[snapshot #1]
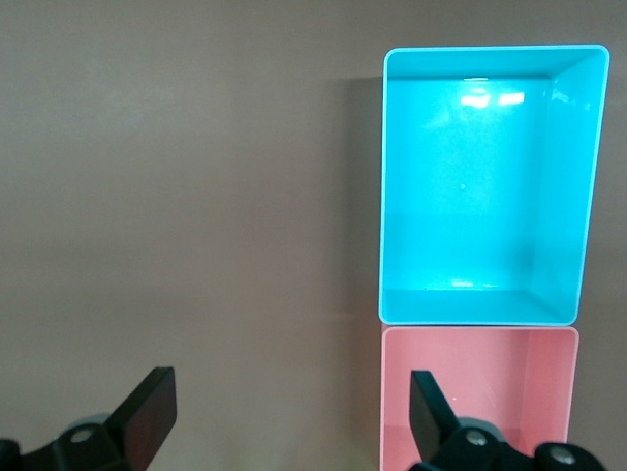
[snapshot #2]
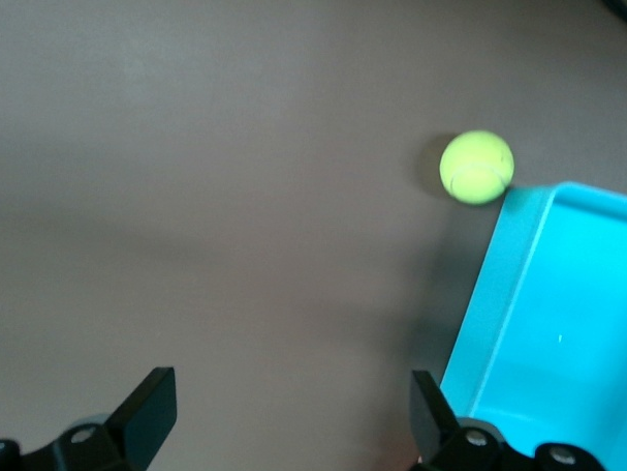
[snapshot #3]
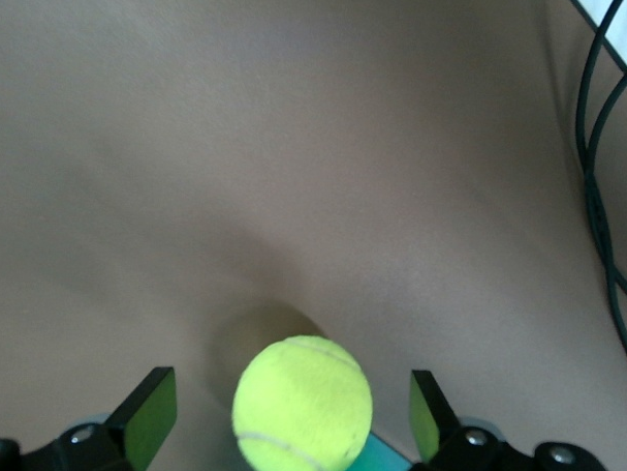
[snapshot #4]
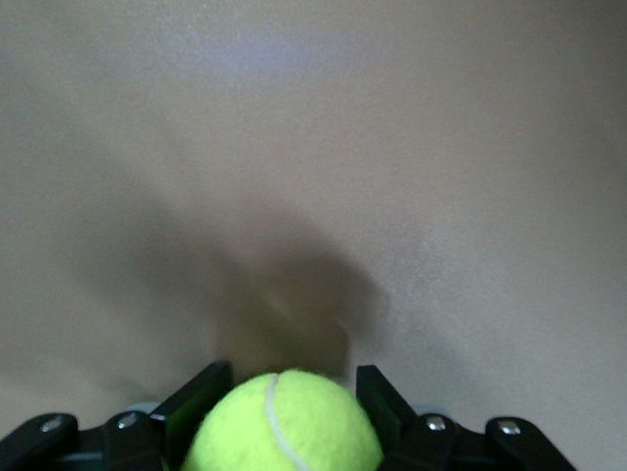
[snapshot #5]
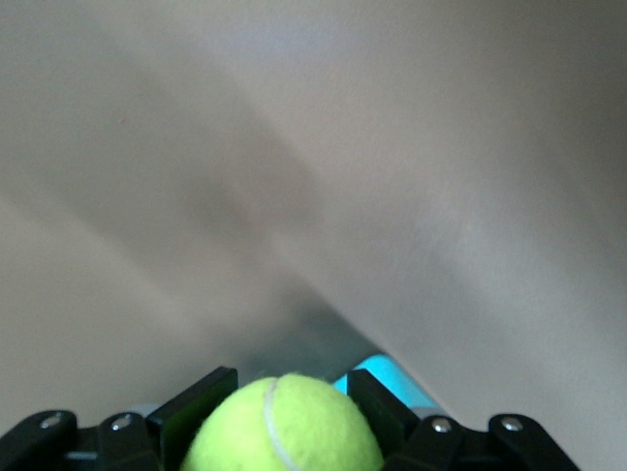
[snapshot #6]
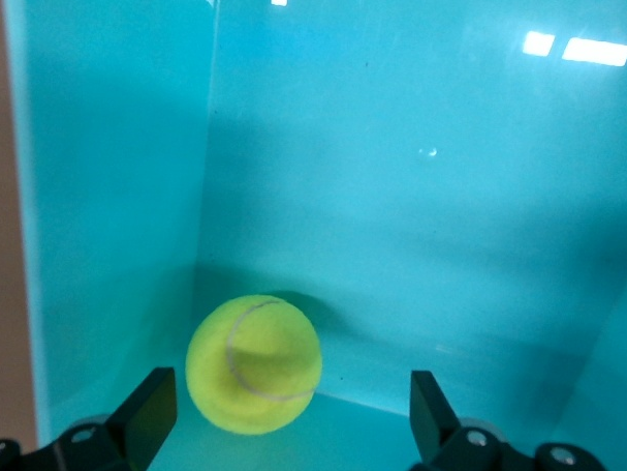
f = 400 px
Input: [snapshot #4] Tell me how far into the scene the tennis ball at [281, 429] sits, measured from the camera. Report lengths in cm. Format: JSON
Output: {"estimate_cm": 10.6}
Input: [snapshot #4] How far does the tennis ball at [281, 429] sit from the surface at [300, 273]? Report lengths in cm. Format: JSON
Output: {"estimate_cm": 5.4}
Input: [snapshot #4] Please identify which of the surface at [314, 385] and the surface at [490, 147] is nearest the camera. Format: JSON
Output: {"estimate": "surface at [314, 385]"}
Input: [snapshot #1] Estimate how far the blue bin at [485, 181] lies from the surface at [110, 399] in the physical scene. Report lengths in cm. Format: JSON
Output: {"estimate_cm": 67.5}
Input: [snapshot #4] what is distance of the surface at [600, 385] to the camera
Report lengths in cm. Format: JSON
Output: {"estimate_cm": 17.8}
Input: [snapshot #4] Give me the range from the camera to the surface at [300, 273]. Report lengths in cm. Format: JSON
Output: {"estimate_cm": 14.4}
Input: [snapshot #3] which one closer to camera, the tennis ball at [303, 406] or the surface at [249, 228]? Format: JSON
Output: {"estimate": "tennis ball at [303, 406]"}
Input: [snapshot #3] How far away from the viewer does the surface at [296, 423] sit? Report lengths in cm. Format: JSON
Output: {"estimate_cm": 15.9}
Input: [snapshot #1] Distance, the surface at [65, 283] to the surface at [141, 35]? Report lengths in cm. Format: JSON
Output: {"estimate_cm": 38.6}
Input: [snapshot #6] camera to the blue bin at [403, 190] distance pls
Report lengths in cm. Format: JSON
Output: {"estimate_cm": 19.2}
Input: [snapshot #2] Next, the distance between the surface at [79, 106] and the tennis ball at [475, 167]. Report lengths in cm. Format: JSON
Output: {"estimate_cm": 40.2}
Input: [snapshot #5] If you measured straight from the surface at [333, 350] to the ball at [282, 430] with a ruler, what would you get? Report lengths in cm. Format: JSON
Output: {"estimate_cm": 15.4}
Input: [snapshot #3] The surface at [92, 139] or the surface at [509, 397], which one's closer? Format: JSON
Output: {"estimate": "surface at [92, 139]"}
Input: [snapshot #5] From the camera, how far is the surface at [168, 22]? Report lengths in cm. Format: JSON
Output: {"estimate_cm": 18.3}
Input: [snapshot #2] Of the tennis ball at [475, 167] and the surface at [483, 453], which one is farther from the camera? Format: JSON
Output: {"estimate": "tennis ball at [475, 167]"}
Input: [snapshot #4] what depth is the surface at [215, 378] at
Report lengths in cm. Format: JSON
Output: {"estimate_cm": 13.9}
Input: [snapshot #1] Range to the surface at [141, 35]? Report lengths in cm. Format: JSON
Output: {"estimate_cm": 54.1}
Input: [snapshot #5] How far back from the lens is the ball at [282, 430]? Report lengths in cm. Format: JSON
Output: {"estimate_cm": 10.0}
